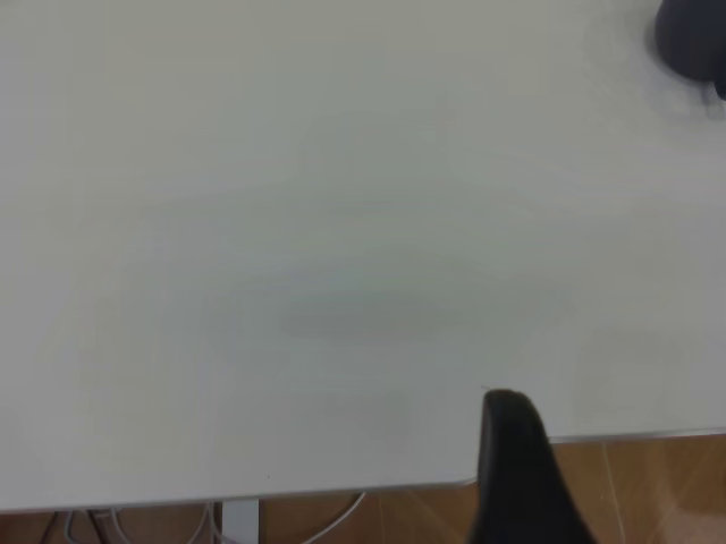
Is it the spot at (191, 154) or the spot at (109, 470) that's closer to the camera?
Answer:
The spot at (109, 470).
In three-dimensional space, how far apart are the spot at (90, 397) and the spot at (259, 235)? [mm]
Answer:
About 147mm.
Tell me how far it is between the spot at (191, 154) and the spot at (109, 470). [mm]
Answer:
About 223mm.
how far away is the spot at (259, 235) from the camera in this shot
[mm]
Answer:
About 475mm.
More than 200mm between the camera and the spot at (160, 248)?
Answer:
Yep.
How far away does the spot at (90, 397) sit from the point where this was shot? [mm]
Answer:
About 426mm.
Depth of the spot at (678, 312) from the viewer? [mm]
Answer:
About 459mm.
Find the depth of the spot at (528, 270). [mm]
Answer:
About 469mm.
